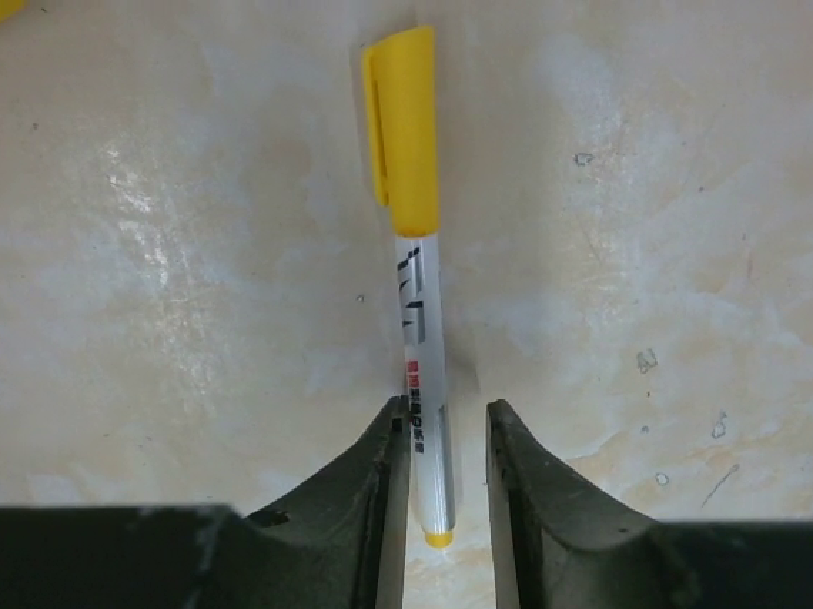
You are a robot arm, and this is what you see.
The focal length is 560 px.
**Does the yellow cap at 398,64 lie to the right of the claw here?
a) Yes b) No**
b

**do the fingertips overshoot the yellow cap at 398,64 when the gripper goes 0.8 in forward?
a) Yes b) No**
b

